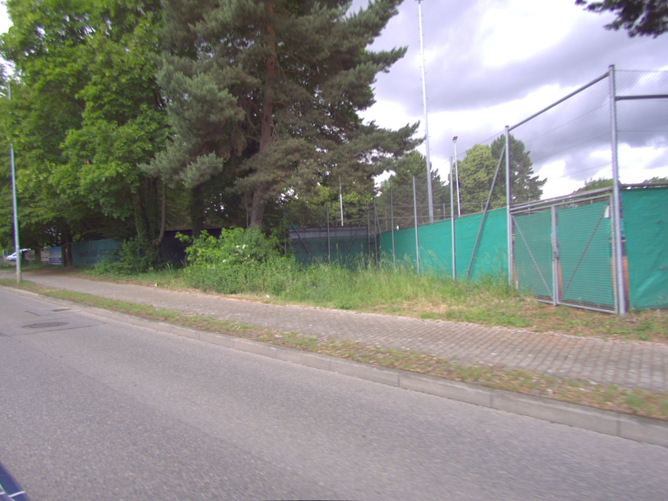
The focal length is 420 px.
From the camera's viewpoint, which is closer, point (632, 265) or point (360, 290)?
point (632, 265)

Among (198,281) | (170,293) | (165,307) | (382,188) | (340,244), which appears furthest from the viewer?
(340,244)

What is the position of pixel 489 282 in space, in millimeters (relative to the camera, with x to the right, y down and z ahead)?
(3894, 792, 10702)

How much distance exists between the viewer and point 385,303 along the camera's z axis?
981 cm

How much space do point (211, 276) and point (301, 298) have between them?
14.8 feet

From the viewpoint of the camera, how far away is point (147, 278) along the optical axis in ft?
59.0

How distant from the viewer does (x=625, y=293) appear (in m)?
6.93

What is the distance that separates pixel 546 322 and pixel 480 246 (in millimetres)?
4975

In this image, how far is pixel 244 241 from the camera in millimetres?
13825

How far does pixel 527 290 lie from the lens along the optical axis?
9.23 metres

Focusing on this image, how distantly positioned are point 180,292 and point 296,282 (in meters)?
3.95

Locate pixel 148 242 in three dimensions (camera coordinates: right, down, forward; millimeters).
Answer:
(-9736, -410, 21332)

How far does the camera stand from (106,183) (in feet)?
48.5

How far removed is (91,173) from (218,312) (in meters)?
9.16

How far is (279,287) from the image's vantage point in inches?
458

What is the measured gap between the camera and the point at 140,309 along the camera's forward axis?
969 centimetres

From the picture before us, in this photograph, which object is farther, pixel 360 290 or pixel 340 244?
pixel 340 244

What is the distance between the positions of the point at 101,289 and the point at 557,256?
15.3m

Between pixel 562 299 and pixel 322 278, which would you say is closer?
pixel 562 299

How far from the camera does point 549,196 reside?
882 centimetres

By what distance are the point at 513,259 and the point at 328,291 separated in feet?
14.5

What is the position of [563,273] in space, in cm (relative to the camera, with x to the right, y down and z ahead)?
(446, 43, 835)

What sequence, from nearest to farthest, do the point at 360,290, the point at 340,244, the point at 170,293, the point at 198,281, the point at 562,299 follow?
1. the point at 562,299
2. the point at 360,290
3. the point at 170,293
4. the point at 198,281
5. the point at 340,244
